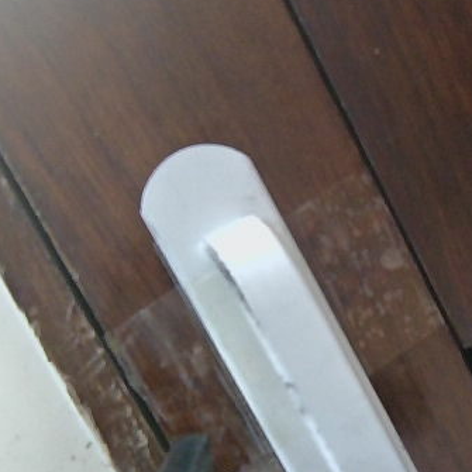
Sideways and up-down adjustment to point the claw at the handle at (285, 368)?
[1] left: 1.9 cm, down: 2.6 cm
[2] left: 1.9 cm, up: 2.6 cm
[2]
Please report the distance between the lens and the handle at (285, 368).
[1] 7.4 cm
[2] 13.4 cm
[2]
